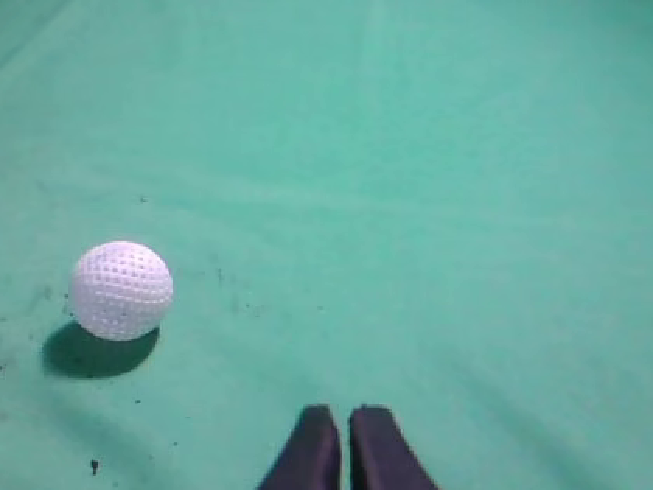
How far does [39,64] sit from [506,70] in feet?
1.03

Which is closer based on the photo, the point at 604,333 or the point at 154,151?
the point at 604,333

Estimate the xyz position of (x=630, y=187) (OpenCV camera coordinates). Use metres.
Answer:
(0.163, -0.031, 0.407)

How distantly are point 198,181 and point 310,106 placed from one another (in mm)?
103

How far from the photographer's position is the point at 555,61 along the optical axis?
52.9 centimetres

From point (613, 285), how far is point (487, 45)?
26.0 cm

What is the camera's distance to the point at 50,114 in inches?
18.35

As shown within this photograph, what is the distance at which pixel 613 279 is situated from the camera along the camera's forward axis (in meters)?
0.35

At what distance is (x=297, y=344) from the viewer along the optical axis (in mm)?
315

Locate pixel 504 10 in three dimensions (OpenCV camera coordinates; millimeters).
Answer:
(141, -185, 600)

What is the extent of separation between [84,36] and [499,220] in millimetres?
341

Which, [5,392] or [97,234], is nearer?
[5,392]

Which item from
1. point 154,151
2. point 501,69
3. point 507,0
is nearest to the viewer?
point 154,151

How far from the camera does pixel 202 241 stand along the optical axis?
14.52 inches

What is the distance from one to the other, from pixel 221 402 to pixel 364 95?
10.18 inches

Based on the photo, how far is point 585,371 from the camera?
30.4 centimetres

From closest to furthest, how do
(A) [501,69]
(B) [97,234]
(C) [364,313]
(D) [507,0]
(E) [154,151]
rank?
(C) [364,313] → (B) [97,234] → (E) [154,151] → (A) [501,69] → (D) [507,0]

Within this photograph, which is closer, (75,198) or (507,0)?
(75,198)

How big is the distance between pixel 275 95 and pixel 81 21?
0.621ft

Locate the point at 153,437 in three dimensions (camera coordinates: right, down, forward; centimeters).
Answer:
(-6.3, 7.0, 27.9)

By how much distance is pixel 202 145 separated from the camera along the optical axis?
1.442 feet

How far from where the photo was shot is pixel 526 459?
0.27 m

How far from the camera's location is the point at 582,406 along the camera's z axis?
290 millimetres
